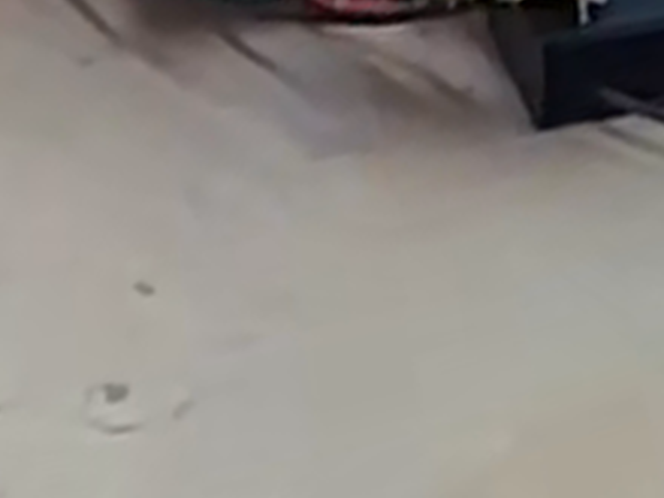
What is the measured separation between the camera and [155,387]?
0.942ft

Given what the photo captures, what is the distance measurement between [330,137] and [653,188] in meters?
0.048

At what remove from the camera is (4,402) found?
0.937 ft

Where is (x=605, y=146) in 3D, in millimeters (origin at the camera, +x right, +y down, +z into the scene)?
(39, -15, 319)

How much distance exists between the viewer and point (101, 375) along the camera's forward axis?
0.289 meters

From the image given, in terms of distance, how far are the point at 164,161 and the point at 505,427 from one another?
7.2cm

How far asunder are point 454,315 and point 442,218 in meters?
0.020

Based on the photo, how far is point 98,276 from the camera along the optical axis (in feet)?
0.997

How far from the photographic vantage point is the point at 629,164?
0.316 m

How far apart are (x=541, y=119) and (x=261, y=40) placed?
49 mm

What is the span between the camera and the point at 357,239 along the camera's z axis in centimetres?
30.5

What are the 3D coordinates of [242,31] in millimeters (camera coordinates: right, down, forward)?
(-14, -34, 345)

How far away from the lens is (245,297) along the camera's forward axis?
0.298 meters

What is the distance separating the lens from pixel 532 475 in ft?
0.894

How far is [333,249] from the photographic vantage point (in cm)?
30.4

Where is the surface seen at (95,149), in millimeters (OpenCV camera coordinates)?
(-35, -15, 325)
